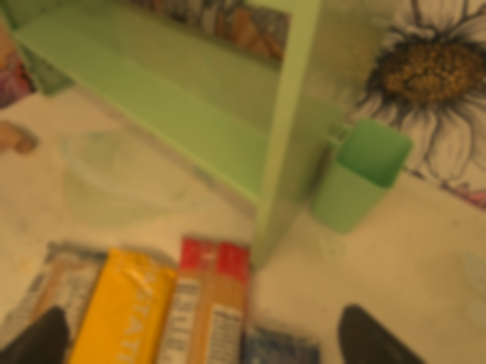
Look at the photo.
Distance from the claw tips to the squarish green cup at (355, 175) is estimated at 9 inches.
